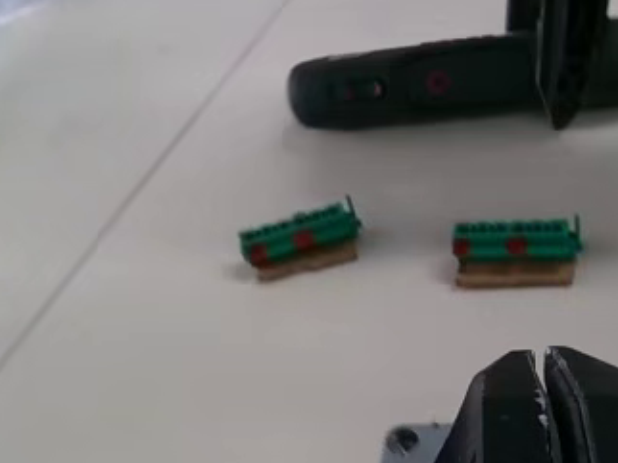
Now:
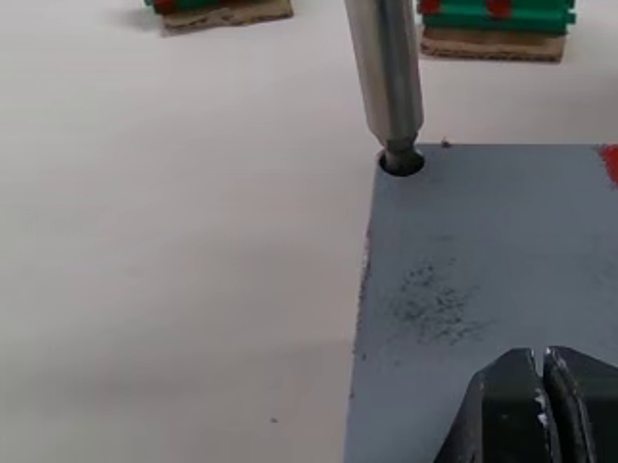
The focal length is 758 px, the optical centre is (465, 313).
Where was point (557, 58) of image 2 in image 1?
[568, 282]
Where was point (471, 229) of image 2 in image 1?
out of view
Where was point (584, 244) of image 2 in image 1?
out of view
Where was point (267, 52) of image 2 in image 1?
[336, 293]
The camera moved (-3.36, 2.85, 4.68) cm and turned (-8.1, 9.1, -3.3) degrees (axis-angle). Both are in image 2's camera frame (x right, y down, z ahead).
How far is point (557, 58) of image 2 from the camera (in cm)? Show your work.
Same point in image 1: (568, 282)
Lens distortion: small
With the camera's turn undone = (568, 282) rotated by (8.1, -9.1, 3.3) degrees = (452, 177)
Disparity in y = 177 - 58 = 119 px
Pixels from centre = 177 - 313 = -136 px
Depth = (focal length * move down - pixels from centre * move ahead) / disparity = (758 * 2.85 - (-136) * 4.68) / 119 = (2160.3 - (-636.48)) / 119 = 2796.78 / 119 = 23.5 cm
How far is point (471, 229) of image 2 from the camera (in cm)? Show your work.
Same point in image 1: out of view, so can't triangulate
Estimated depth ~ 11.9 cm
